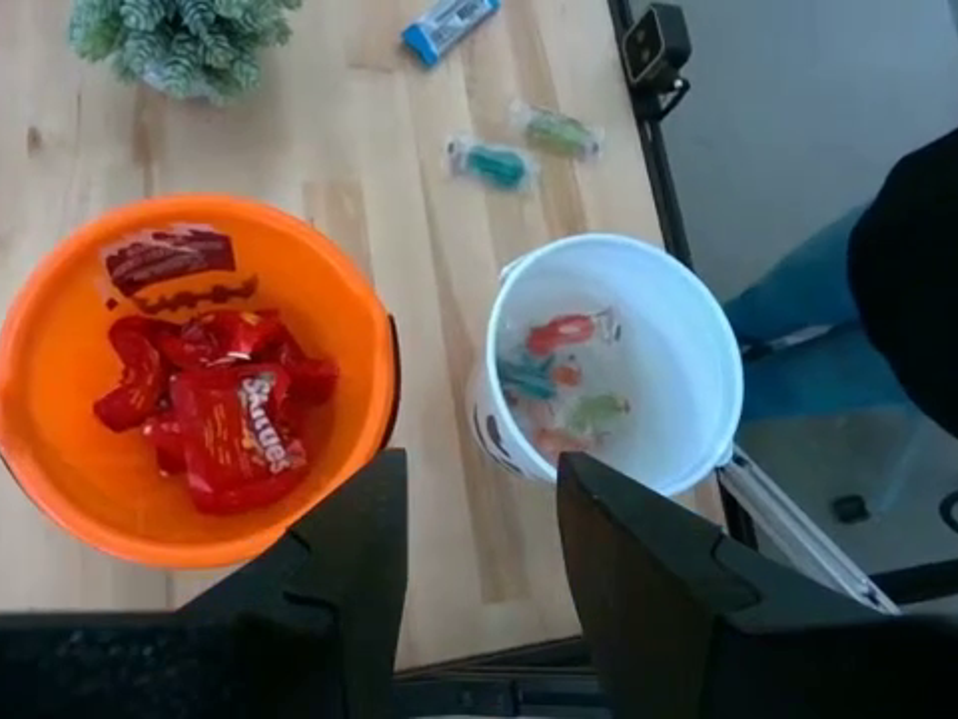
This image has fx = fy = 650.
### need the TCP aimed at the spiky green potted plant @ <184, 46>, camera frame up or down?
up

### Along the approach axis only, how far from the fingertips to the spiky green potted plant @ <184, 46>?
11.8 in

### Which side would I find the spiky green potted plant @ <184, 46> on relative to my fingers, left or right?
left

